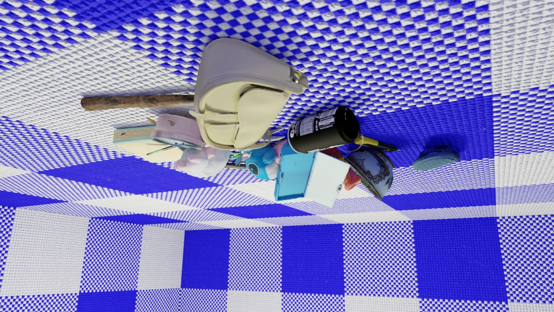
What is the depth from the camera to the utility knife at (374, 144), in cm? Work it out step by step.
Edge pixels: (356, 138), (398, 150)
Physical size parallel to the image plane ~ 11.7 cm
Apparent size = sqrt((398 - 356)**2 + (150 - 138)**2) = 44 px
Focal length ~ 400 px
Depth = focal length * physical size / apparent size = 400 * 11.7 / 44 = 106.4 cm
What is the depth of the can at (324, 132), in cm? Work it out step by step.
Edge pixels: (288, 141), (358, 121)
Physical size parallel to the image plane ~ 16.1 cm
Apparent size = sqrt((358 - 288)**2 + (141 - 121)**2) = 73 px
Depth = focal length * physical size / apparent size = 400 * 16.1 / 73 = 88.2 cm
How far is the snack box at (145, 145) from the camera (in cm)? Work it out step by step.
Edge pixels: (115, 129), (177, 160)
Physical size parallel to the image plane ~ 18.5 cm
Apparent size = sqrt((177 - 115)**2 + (160 - 129)**2) = 69 px
Depth = focal length * physical size / apparent size = 400 * 18.5 / 69 = 107.2 cm
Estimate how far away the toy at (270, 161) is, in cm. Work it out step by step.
Edge pixels: (250, 172), (313, 153)
Physical size parallel to the image plane ~ 17.6 cm
Apparent size = sqrt((313 - 250)**2 + (172 - 153)**2) = 66 px
Depth = focal length * physical size / apparent size = 400 * 17.6 / 66 = 106.7 cm
